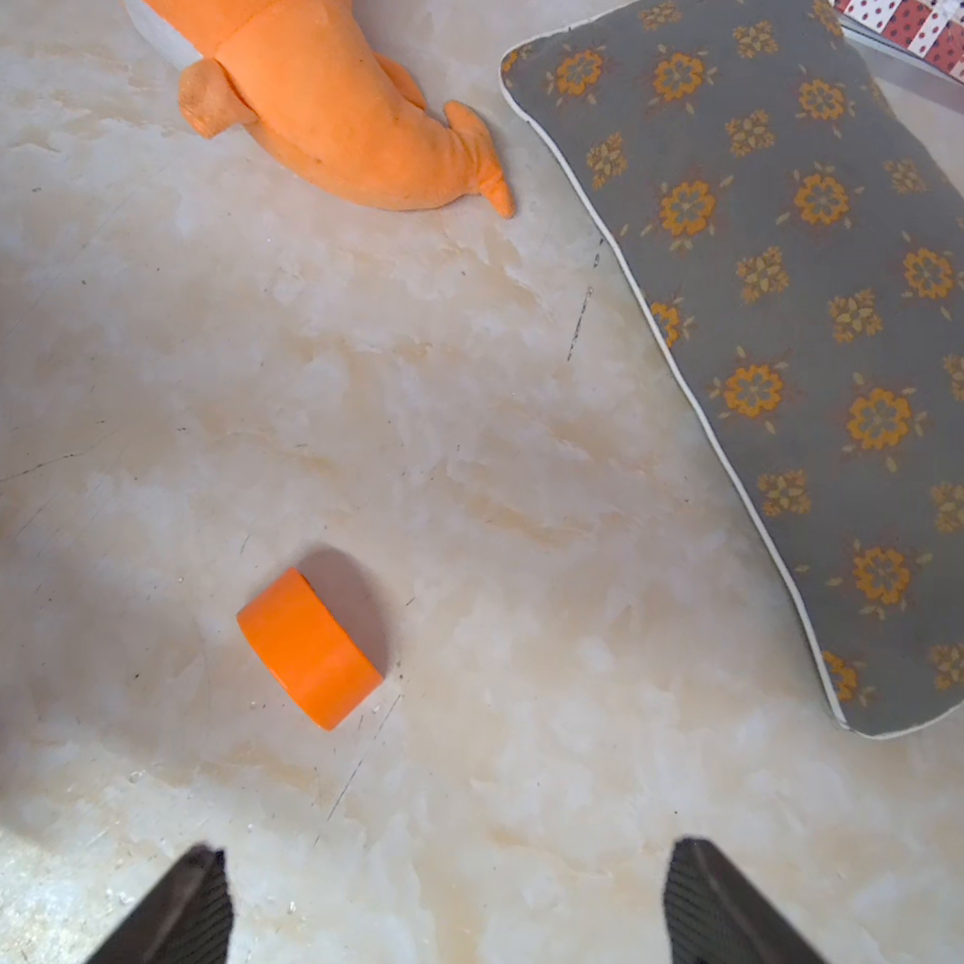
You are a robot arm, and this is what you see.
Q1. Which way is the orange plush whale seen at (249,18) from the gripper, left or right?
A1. Left.

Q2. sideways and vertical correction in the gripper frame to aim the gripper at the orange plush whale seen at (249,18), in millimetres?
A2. Left: 90 millimetres and up: 147 millimetres.

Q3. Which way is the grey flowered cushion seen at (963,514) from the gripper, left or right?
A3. Right.

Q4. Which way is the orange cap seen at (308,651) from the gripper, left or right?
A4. Left.

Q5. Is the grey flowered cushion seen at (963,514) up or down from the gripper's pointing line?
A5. Down.

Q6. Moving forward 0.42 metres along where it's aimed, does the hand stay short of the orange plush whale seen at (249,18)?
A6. No.

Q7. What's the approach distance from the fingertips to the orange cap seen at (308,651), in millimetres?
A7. 152 millimetres.

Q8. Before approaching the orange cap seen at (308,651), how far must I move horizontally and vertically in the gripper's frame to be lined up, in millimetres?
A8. Left: 55 millimetres and down: 72 millimetres.

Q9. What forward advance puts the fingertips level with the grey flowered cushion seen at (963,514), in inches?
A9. 7.3 inches.

